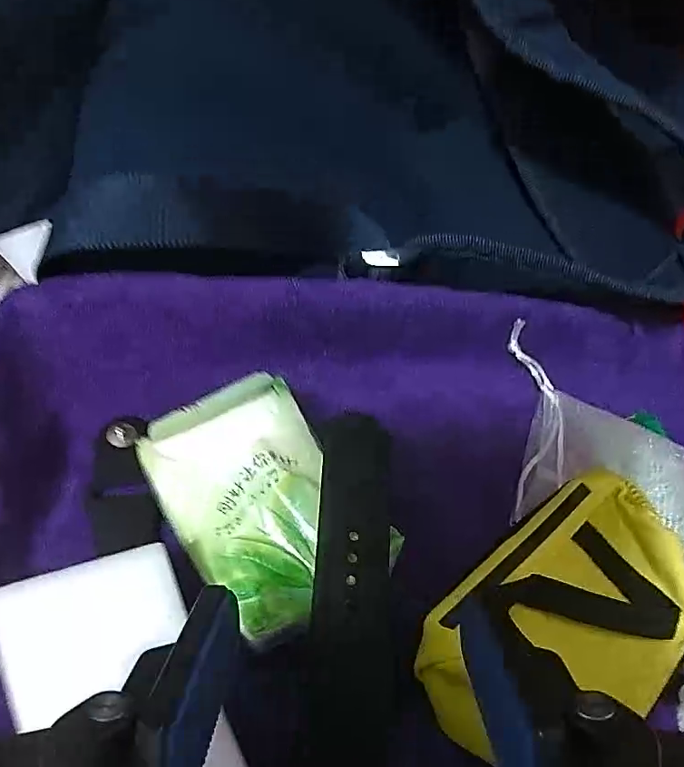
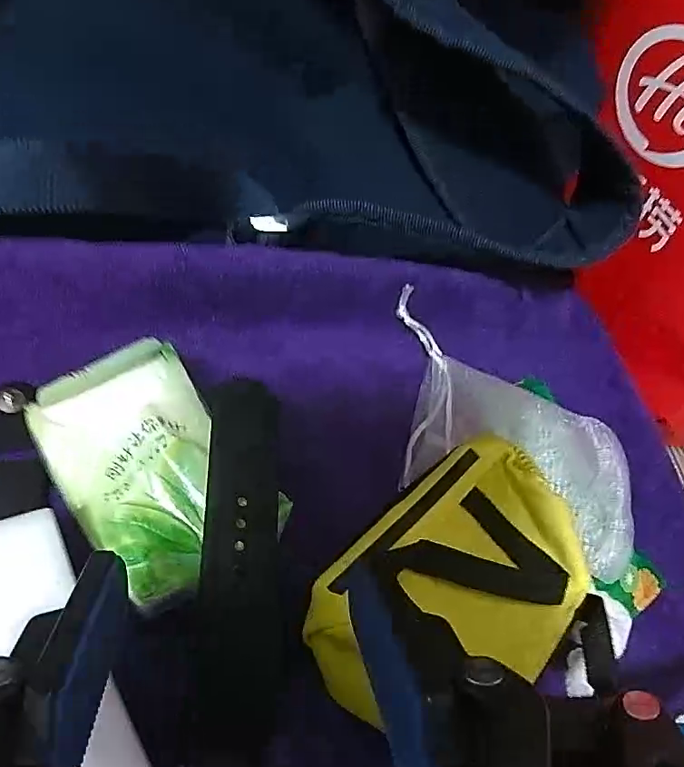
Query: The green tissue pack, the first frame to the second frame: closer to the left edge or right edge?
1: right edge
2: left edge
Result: 2
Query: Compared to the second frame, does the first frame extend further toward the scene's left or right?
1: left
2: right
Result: 1
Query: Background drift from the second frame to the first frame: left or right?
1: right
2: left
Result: 1
